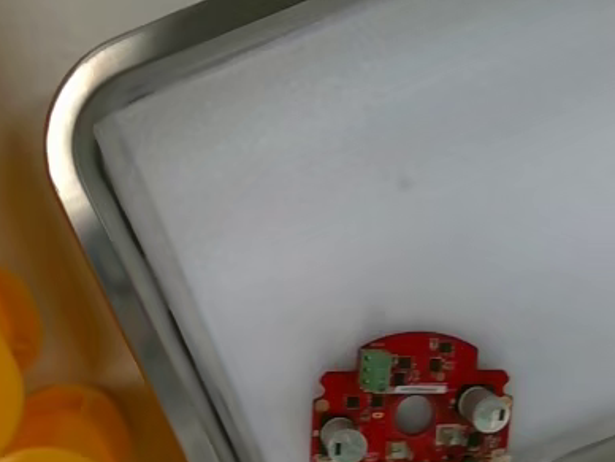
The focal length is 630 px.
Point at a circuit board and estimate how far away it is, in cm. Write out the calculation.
Position in the image: (412, 429)
Endpoints: (313, 431), (508, 431)
Size in pixels = 508 - 313 = 195 px
Physical size ≈ 8.9 cm
Distance = focal length * physical size / size in pixels = 630 * 8.9 / 195 = 28.8 cm
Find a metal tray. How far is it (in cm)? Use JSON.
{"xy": [162, 321], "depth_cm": 24.1}
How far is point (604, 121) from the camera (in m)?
0.25
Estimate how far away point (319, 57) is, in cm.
23.5
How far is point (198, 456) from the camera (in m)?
0.25
